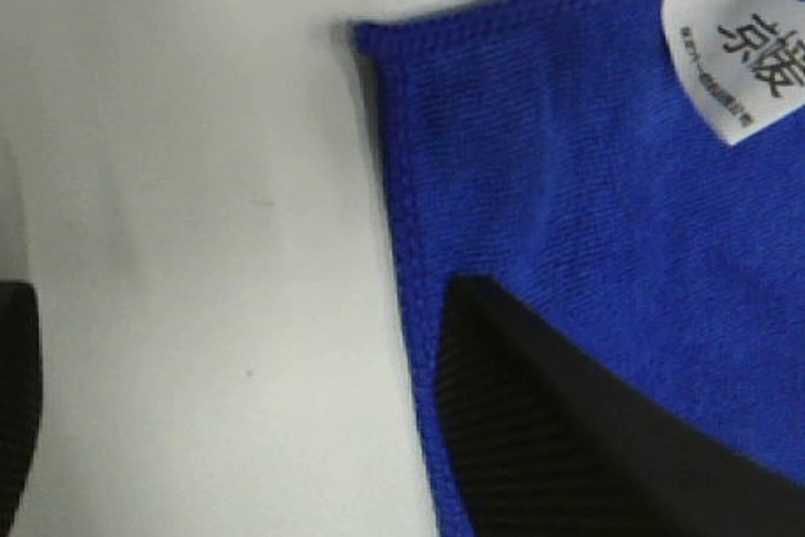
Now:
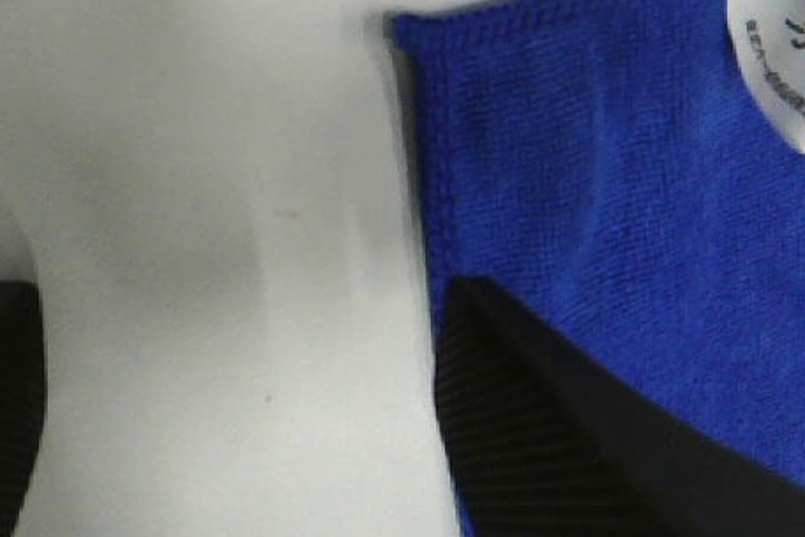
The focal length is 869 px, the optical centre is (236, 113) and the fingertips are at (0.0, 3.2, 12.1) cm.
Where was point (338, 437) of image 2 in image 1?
[314, 410]
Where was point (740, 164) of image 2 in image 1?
[684, 158]
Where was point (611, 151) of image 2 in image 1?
[560, 146]
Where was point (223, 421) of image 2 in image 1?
[209, 394]
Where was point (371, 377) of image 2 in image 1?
[343, 353]
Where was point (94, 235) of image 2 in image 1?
[88, 222]
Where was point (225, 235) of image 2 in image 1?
[208, 223]
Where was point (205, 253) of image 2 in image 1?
[191, 239]
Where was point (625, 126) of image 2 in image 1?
[573, 123]
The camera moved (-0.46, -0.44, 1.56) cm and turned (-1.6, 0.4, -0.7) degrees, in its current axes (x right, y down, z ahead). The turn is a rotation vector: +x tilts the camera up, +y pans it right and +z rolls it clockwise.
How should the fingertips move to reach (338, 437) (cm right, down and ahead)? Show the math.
In image 1: (314, 410)
Lens distortion: small
With the camera's turn undone = (314, 410) rotated by (1.6, -0.4, 0.7) degrees = (304, 384)
Parallax in y = 384 - 437 = -53 px
Pixels from centre = 384 - 113 = 271 px
Depth = (focal length · move down - pixels from centre · move ahead) / parallax = (869 · (-0.44) - 271 · 1.56) / (-53) = (-382.36 - 422.76) / (-53) = -805.12 / (-53) = 15.2 cm
Right of the camera = (x - centre x) · depth / focal length = (338 - 236) · 15.2 / 869 = 1.8 cm
Down from the camera = (y - centre y) · depth / focal length = (437 - 113) · 15.2 / 869 = 5.7 cm
From the fingertips = (right, down, depth) - fingertips = (1.8, 5.7, 15.2) - (0.0, 3.2, 12.1) = (1.8, 2.5, 3.1) cm
Between the fingers? no
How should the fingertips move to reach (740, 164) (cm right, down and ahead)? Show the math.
In image 1: (684, 158)
Lens distortion: small
With the camera's turn undone = (684, 158) rotated by (1.6, -0.4, 0.7) degrees = (675, 139)
Parallax in x = 675 - 740 = -65 px
Pixels from centre = 675 - 236 = 439 px
Depth = (focal length · move right - pixels from centre · move ahead) / parallax = (869 · (-0.46) - 439 · 1.56) / (-65) = (-399.74 - 684.84) / (-65) = -1084.58 / (-65) = 16.7 cm
Right of the camera = (x - centre x) · depth / focal length = (740 - 236) · 16.7 / 869 = 9.7 cm
Down from the camera = (y - centre y) · depth / focal length = (164 - 113) · 16.7 / 869 = 1.0 cm
From the fingertips = (right, down, depth) - fingertips = (9.7, 1.0, 16.7) - (0.0, 3.2, 12.1) = (9.7, -2.2, 4.6) cm
Between the fingers? no
